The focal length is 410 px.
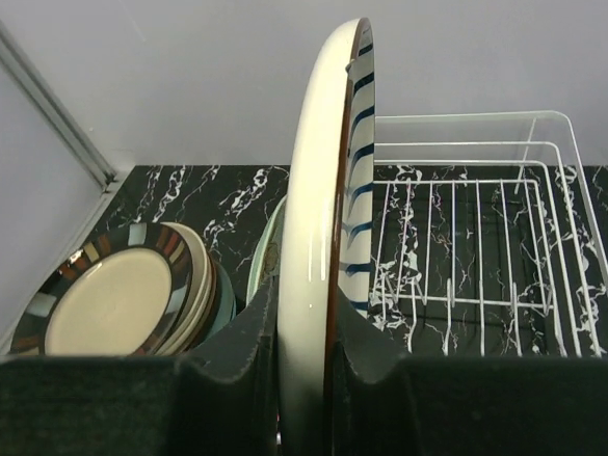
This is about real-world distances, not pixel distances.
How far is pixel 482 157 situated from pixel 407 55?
0.621 feet

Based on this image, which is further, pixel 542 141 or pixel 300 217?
pixel 542 141

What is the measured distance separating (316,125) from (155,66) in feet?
1.898

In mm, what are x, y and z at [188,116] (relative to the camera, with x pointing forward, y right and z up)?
(654, -185, 178)

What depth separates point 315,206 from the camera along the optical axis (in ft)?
0.292

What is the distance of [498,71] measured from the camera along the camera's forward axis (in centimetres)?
48.5

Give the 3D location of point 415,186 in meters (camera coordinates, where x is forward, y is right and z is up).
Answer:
(0.601, 0.164, 0.061)

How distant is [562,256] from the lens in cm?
47.8

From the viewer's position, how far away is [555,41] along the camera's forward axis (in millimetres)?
445

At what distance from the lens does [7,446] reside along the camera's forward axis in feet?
0.097

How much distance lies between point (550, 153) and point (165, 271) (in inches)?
20.47

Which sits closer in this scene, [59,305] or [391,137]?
[59,305]

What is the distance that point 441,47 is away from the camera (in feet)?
1.571

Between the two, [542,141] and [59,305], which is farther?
[542,141]

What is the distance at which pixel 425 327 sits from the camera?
45.7 centimetres

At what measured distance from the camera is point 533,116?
0.503 meters

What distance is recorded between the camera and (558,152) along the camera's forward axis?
0.541 metres

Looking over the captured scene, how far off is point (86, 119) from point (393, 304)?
0.607 m

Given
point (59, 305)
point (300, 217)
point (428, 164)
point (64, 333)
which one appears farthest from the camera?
point (428, 164)

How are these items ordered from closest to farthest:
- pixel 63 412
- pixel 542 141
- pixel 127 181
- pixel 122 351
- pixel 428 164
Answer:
pixel 63 412 → pixel 122 351 → pixel 542 141 → pixel 428 164 → pixel 127 181

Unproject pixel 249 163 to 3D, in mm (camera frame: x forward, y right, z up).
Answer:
(711, -94, 112)

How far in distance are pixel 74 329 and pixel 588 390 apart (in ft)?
1.674

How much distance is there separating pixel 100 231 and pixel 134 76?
0.257 meters
